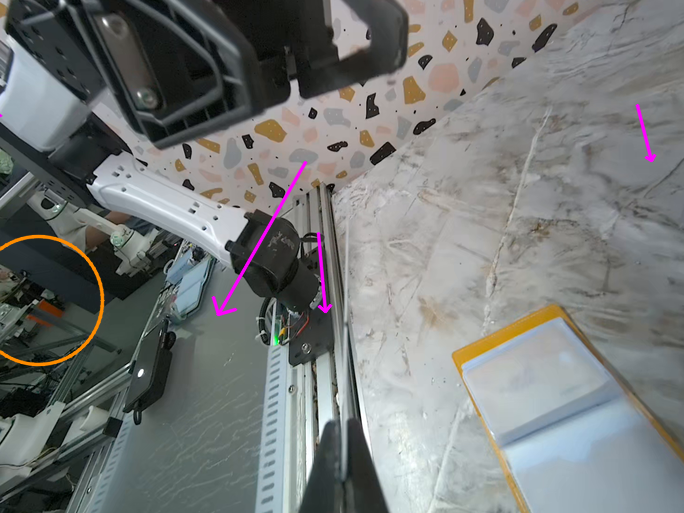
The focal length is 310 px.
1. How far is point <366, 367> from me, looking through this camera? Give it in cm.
36.4 cm.
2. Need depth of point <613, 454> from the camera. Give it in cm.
20.8 cm.
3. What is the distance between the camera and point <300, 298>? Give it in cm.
44.8 cm.
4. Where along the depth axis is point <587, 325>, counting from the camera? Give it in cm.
26.5 cm.
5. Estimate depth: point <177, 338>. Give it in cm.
67.6 cm.
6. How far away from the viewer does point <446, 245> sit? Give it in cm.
40.2 cm.
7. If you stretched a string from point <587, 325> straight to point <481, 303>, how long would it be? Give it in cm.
9.0 cm.
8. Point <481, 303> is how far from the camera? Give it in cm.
33.0 cm.
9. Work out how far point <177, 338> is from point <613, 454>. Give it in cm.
71.0 cm.
